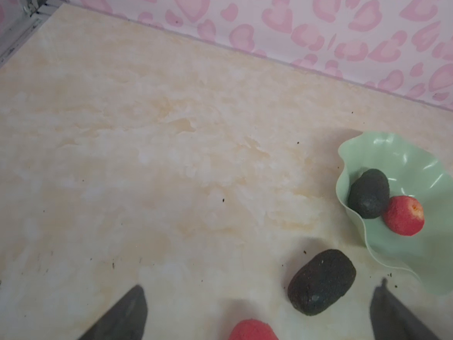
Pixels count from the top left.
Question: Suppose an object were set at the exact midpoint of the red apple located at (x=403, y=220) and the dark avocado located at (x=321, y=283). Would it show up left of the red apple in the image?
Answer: yes

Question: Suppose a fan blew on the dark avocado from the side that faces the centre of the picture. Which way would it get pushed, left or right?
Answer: right

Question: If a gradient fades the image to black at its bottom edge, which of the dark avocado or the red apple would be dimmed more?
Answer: the dark avocado

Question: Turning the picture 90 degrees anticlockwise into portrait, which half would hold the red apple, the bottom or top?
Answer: top

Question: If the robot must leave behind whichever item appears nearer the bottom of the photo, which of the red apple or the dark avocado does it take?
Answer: the red apple

